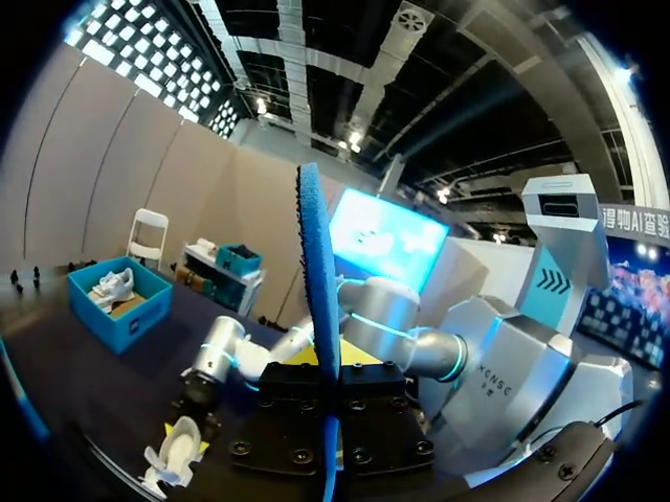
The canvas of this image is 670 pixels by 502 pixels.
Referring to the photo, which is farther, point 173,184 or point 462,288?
point 462,288

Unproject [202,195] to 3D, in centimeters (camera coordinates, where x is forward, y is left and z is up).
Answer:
(233.1, 162.1, 75.9)

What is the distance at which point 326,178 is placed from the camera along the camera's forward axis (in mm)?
2327

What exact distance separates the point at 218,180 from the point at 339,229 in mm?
1681

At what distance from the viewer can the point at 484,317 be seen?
42.0 centimetres

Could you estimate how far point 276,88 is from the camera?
504.5cm

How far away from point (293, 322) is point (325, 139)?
6.303m

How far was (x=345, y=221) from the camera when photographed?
6.761ft

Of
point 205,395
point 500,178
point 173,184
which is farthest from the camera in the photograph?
point 500,178

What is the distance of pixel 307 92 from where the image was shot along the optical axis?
4.598m

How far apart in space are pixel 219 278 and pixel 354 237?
1.292 metres

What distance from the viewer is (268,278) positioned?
2451 mm

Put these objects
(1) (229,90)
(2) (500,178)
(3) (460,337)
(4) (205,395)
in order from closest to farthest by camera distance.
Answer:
(4) (205,395)
(3) (460,337)
(2) (500,178)
(1) (229,90)

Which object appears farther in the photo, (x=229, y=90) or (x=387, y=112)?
(x=229, y=90)

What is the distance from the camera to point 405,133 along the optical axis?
16.643 ft

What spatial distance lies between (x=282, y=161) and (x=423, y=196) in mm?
6350

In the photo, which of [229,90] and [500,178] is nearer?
[500,178]

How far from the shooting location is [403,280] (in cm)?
181.2

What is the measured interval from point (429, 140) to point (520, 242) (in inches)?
188.66

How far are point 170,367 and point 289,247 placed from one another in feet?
6.441

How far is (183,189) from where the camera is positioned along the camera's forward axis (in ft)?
6.898

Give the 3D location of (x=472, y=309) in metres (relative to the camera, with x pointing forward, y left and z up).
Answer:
(0.474, -0.356, -0.135)

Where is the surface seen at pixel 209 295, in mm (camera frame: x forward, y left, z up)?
(1768, 1120, -357)
